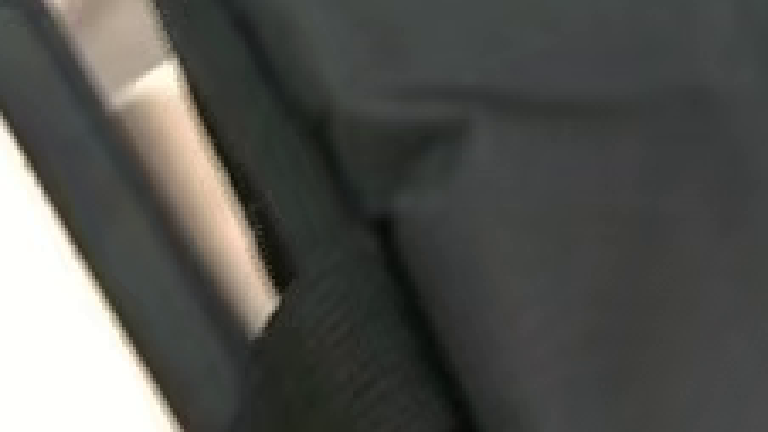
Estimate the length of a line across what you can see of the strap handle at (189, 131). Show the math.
Real size ~ 4.5 cm
Endpoints: (51, 203), (275, 87)
Size in pixels = sqrt((275 - 51)**2 + (203 - 87)**2) = 252 px
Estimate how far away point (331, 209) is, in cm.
21.1
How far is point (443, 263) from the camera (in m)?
0.197
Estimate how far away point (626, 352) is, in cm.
18.8
